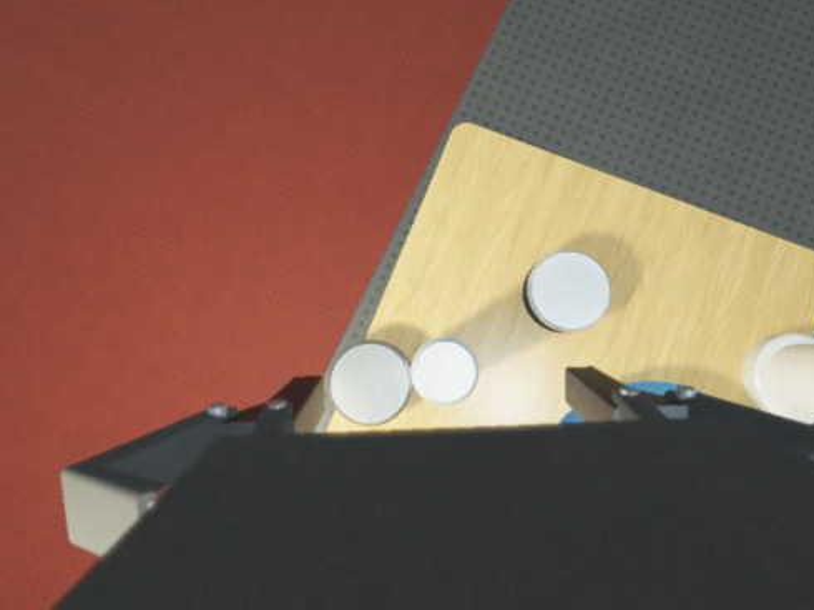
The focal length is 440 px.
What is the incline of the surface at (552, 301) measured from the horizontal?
0°
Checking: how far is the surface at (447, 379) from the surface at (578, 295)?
18.4 cm
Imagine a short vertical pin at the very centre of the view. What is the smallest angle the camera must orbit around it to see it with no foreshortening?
84°
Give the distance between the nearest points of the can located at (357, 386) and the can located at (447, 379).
0.5 cm
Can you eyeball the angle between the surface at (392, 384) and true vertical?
90°
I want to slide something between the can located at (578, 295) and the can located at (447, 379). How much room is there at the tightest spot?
8.0 cm
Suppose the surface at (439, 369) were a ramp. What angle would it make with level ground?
0°
